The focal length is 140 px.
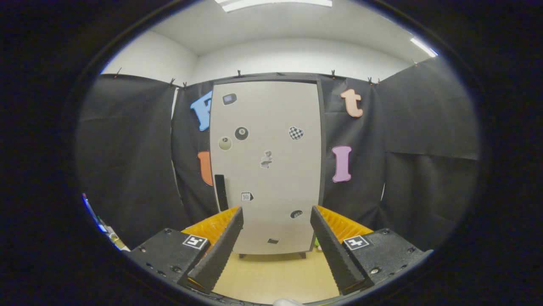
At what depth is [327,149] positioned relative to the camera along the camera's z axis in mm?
1026

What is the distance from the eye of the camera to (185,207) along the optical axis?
946mm

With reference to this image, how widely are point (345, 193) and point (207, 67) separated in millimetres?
2083

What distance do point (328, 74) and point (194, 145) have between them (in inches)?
55.59

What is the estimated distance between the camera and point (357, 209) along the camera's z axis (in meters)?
0.985

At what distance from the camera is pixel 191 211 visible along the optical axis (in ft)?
3.181

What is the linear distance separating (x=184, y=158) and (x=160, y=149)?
0.823 feet

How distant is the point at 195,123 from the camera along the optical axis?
1009mm

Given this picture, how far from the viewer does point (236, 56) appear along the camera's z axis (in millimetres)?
1083

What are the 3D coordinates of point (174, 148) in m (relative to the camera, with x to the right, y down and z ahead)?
(-0.882, -0.069, 0.947)

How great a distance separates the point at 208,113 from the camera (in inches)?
39.11

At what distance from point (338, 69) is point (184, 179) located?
1.834 meters

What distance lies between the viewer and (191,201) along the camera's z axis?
0.973 meters

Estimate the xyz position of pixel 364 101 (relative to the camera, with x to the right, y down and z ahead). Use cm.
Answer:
(79.9, -55.4, 94.5)
